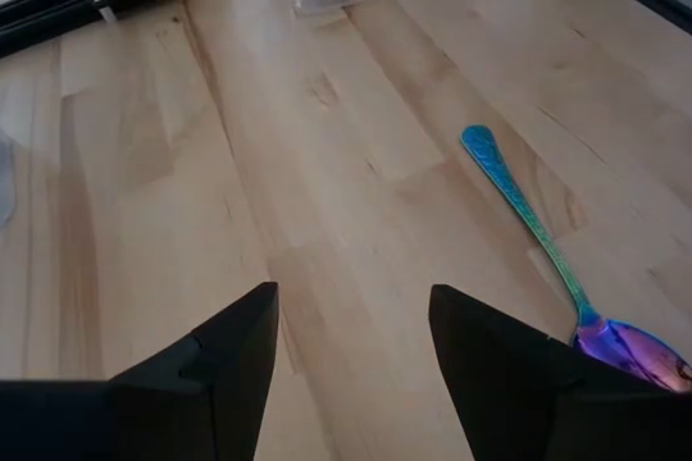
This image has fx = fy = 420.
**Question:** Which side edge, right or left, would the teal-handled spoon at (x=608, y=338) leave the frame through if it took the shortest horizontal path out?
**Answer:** Right

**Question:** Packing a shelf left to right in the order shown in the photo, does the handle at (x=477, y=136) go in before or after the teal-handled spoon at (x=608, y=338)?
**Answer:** Before

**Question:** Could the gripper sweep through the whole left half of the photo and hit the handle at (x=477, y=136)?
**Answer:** No

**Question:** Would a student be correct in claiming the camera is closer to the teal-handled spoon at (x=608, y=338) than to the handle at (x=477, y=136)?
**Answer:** Yes

